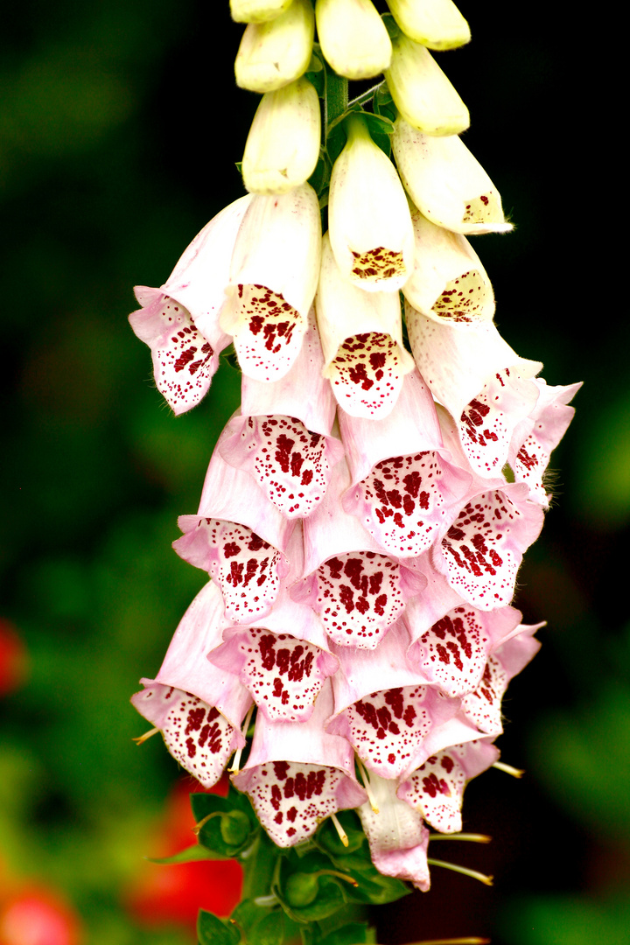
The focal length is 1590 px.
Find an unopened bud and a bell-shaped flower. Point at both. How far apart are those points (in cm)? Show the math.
Unopened bud: pixel (283, 140), depth ~ 32.0 cm
Bell-shaped flower: pixel (190, 311), depth ~ 34.8 cm
Gap across the image ~ 3.8 cm
Depth gap = 34.8 - 32.0 = 2.8 cm
Distance = sqrt(gap across the image**2 + depth gap**2) = sqrt(3.8**2 + 2.8**2) = 4.7 cm
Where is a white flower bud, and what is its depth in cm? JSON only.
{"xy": [369, 215], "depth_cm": 32.4}
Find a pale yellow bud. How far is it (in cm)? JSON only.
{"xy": [447, 181], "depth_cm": 33.2}
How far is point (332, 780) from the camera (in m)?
0.366
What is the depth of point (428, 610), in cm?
35.7
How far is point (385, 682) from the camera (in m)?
0.355
